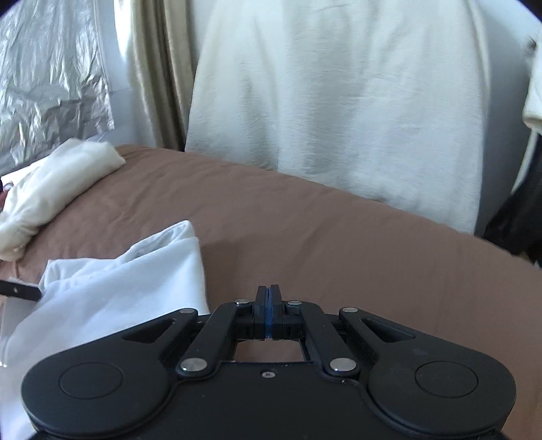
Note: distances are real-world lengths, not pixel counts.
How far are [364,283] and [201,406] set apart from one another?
226 millimetres

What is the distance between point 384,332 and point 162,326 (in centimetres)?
7.5

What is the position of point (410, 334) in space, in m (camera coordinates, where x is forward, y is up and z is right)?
(0.064, -0.033, 0.046)

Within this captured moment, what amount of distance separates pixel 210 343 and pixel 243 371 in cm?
1.4

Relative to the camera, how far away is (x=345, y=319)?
8.2cm

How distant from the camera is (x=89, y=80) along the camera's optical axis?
2.261 feet

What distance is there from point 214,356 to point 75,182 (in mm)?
507

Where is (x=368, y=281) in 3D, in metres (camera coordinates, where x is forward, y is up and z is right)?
(0.237, -0.053, 0.106)

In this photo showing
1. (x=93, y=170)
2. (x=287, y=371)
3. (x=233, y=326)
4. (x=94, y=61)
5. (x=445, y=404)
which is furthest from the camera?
(x=94, y=61)

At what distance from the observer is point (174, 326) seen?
7.4cm

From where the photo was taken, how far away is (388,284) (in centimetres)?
22.9

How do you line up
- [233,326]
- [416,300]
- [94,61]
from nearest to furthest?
[233,326], [416,300], [94,61]

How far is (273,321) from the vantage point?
9.1 cm

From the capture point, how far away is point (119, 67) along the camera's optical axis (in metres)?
0.783

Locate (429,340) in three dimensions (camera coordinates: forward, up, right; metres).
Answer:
(0.057, -0.033, 0.049)

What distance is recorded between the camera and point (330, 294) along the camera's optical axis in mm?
233

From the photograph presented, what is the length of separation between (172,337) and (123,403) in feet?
0.100

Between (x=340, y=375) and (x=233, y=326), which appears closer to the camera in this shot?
(x=340, y=375)

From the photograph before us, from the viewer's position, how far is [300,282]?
0.250 metres

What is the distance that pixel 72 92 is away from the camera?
2.112ft

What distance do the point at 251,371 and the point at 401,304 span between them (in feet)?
0.674

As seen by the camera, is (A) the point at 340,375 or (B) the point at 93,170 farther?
(B) the point at 93,170

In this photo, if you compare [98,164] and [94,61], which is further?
[94,61]
